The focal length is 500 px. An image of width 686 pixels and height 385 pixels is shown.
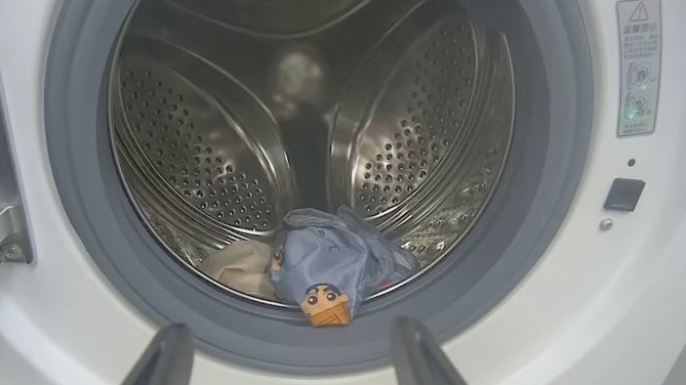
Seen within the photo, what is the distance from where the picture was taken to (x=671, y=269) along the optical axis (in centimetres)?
34.4

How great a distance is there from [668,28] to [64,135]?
340 millimetres

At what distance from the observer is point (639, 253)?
1.151 feet

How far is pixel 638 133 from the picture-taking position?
0.318m

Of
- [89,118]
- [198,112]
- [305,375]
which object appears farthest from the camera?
[198,112]

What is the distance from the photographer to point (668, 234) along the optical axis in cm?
33.7

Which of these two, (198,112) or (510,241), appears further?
(198,112)

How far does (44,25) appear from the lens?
0.250 metres

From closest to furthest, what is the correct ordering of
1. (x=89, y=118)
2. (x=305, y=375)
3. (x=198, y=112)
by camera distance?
(x=89, y=118)
(x=305, y=375)
(x=198, y=112)

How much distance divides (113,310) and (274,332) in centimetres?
12.5

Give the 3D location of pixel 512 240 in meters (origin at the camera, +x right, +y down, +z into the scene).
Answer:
(0.113, 0.033, 0.343)

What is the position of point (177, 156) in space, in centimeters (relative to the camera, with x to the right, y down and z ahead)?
(-19.7, -4.3, 59.1)

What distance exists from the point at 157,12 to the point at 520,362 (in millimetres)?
481

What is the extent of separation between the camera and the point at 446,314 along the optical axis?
14.31 inches

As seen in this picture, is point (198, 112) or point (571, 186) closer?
point (571, 186)

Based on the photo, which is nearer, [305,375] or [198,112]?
[305,375]

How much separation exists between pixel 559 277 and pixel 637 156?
0.095 m

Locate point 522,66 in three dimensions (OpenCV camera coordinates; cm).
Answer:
(10.5, -7.4, 31.0)

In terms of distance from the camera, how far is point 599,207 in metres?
0.337

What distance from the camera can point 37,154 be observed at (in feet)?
0.900

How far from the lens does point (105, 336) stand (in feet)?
1.090

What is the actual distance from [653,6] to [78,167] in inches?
12.98

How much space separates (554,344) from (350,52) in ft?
1.164
